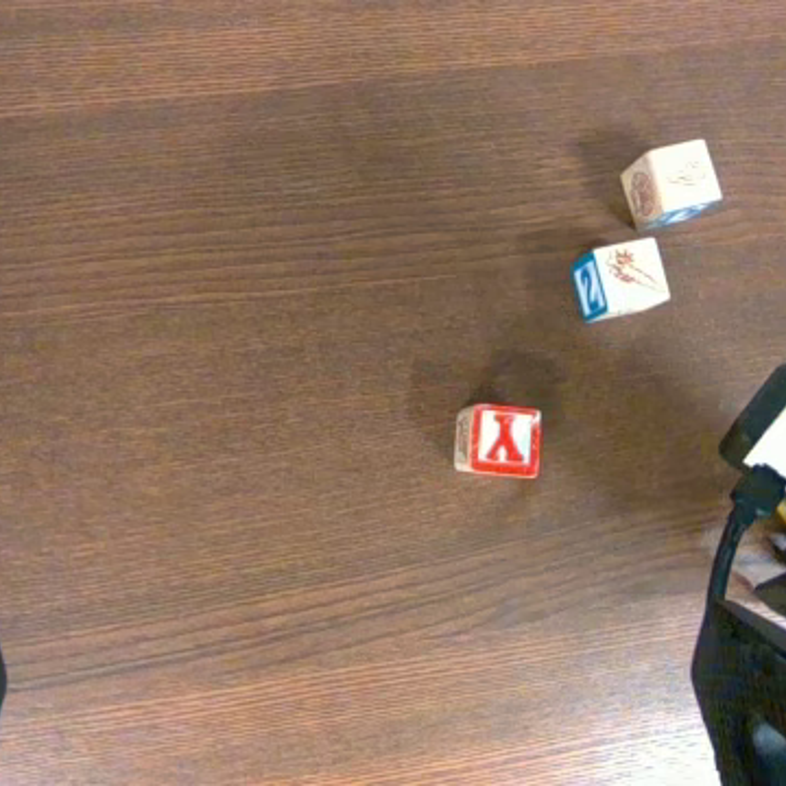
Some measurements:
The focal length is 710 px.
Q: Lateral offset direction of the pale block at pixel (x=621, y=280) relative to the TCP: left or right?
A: Right
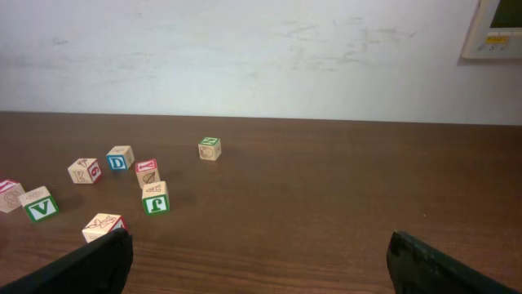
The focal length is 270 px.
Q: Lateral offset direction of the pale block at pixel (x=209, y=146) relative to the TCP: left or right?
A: Left
